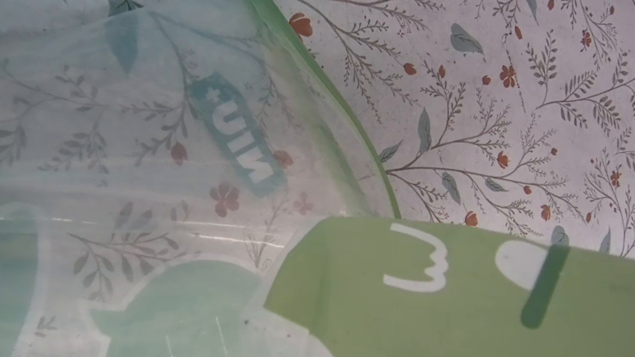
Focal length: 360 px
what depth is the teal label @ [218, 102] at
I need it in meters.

0.184 m

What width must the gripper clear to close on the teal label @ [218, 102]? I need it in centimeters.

2.3 cm

